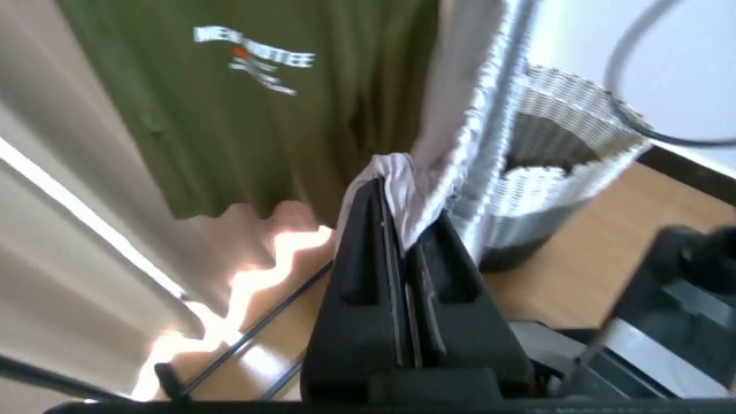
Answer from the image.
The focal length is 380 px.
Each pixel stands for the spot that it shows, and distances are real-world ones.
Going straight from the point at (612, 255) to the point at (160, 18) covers 1.262 meters.
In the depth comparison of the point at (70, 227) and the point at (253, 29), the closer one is the point at (253, 29).
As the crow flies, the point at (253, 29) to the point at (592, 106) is 0.858 meters.
